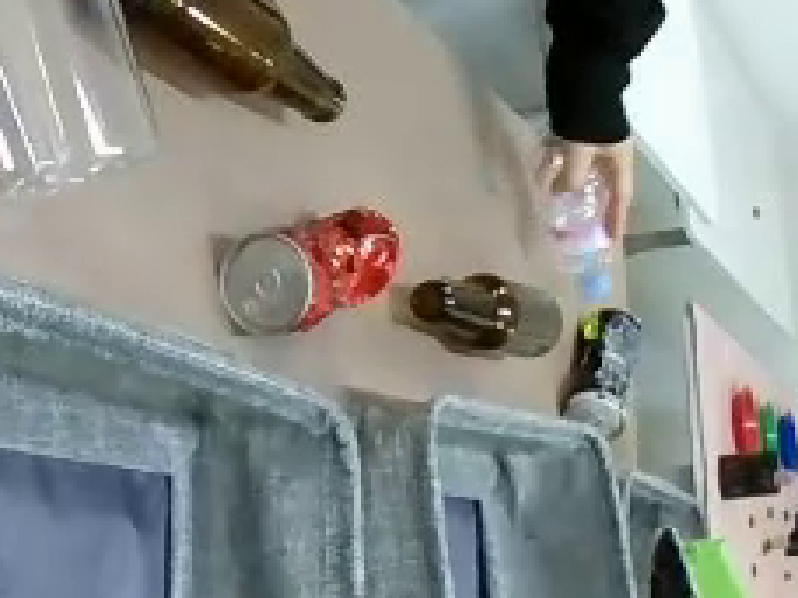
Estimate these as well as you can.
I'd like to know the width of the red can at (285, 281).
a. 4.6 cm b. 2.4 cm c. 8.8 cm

a.

